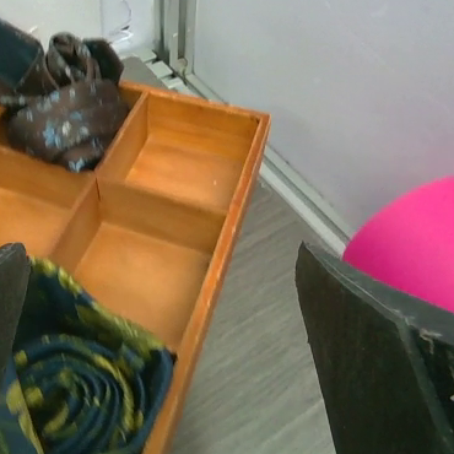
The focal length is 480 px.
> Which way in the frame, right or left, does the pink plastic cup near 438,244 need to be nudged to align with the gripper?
left
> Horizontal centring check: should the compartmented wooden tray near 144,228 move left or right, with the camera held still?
right
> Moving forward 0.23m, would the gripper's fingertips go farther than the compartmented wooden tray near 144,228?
Yes.
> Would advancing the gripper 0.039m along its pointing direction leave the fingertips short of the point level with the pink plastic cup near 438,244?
Yes.
